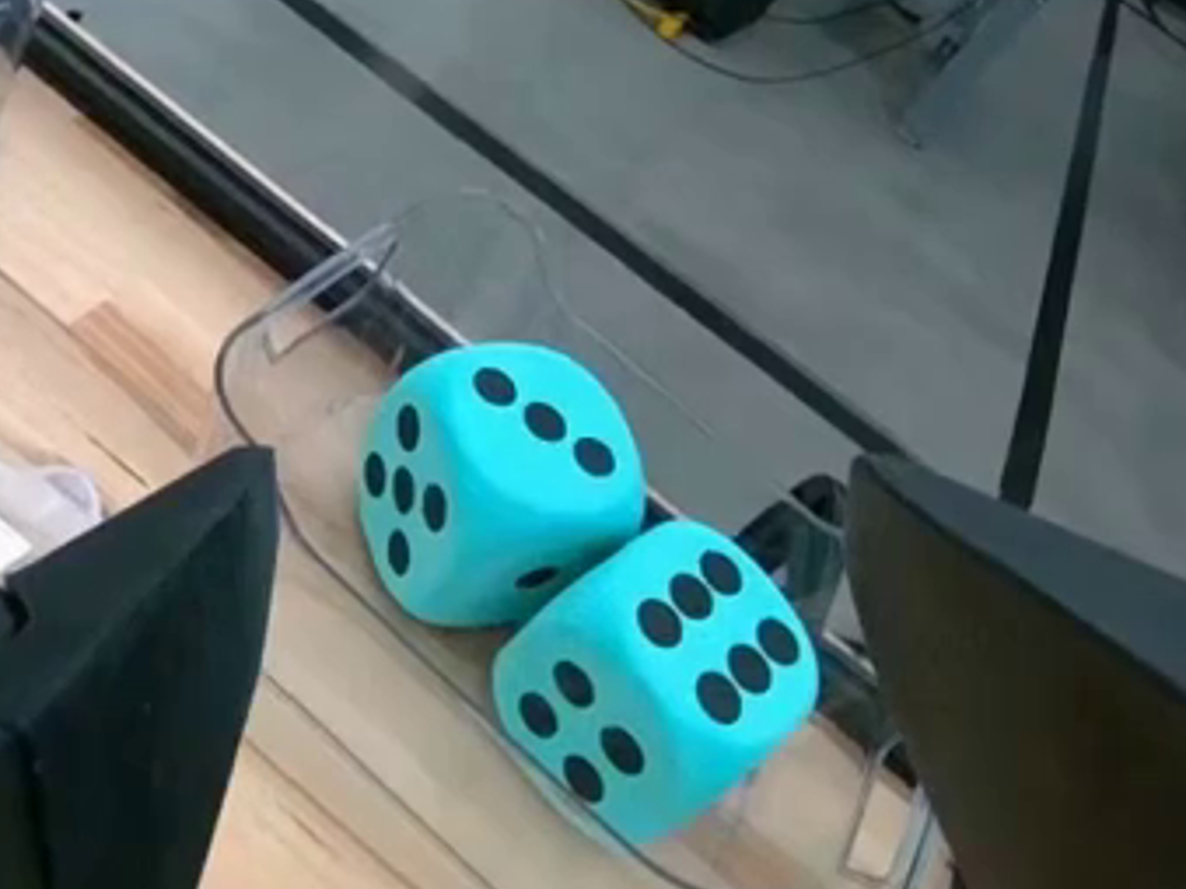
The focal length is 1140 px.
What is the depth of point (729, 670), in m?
0.370
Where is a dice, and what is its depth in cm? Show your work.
Pixel: (502, 470)
Endpoints: (376, 561), (604, 393)
Size in the image = √((604 - 376)² + (561 - 393)²) = 283 px
True size ≈ 10.5 cm
Distance from the camera = focal length · true size / size in the image = 1140 · 10.5 / 283 = 42.3 cm
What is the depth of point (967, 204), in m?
2.897
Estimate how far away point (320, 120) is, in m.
2.039
